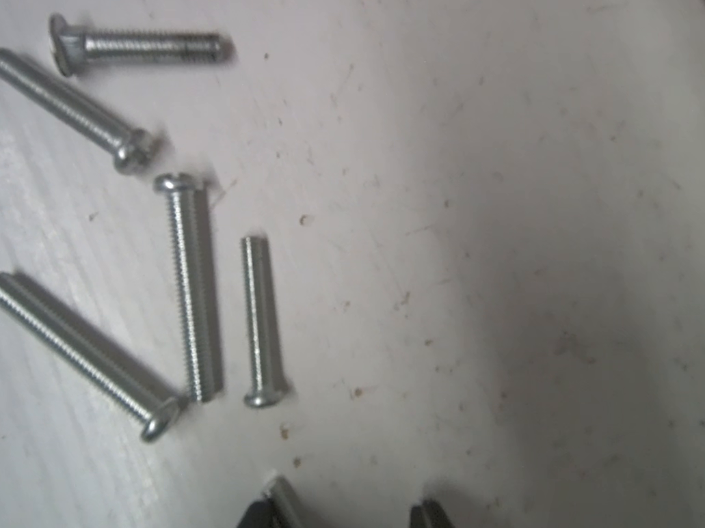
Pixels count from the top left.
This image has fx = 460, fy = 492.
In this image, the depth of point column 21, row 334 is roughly 91 mm.
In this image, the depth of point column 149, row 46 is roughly 92 mm.
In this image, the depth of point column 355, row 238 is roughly 100 mm.
